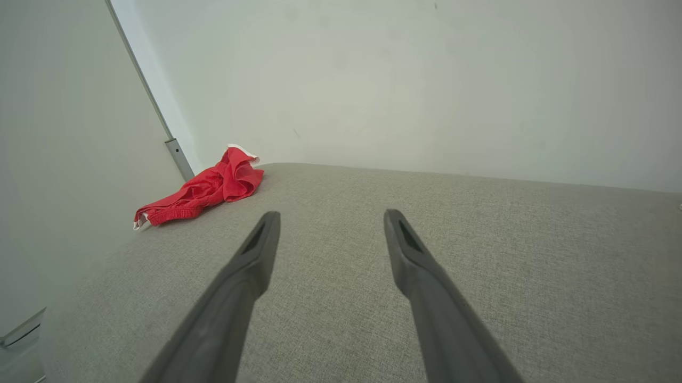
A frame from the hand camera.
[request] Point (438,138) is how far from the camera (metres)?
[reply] 0.530
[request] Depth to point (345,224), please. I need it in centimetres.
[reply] 31.3
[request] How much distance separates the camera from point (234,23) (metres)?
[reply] 0.677
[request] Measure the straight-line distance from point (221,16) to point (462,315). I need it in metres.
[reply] 0.869
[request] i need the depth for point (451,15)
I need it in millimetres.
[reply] 427
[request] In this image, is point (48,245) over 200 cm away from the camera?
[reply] No.
